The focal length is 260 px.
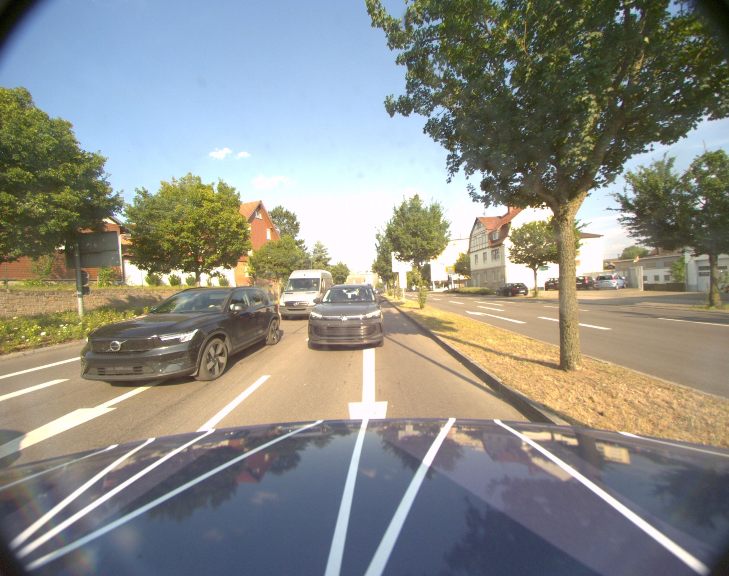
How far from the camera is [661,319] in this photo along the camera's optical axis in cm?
995

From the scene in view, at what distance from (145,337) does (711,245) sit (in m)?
20.1

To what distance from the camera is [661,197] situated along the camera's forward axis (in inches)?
487

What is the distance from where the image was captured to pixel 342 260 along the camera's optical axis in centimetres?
5272

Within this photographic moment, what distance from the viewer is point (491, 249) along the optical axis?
3727 cm

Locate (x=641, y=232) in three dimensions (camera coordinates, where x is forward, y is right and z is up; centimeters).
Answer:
(1422, 1531, 324)

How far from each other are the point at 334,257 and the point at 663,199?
45608mm

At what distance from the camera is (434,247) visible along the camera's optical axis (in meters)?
12.9

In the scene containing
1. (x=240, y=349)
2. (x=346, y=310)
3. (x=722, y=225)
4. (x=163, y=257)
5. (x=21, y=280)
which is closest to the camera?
(x=240, y=349)

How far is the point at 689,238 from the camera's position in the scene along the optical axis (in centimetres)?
1200

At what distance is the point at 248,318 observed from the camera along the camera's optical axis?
5617mm

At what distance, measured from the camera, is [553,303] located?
18.8 metres

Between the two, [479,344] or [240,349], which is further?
[479,344]

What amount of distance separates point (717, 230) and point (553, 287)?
2027 cm

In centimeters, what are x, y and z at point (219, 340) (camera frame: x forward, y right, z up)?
(453, -259, -88)

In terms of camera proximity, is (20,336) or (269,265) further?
(269,265)

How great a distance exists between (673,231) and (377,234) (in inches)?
758

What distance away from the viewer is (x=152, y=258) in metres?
14.1

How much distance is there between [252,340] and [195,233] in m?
11.8

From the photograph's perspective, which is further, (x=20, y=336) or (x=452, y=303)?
(x=452, y=303)

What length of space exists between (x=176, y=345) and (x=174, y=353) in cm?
15

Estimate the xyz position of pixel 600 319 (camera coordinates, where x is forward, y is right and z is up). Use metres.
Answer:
(10.34, 9.47, -1.17)

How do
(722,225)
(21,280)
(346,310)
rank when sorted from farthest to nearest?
(21,280) → (722,225) → (346,310)
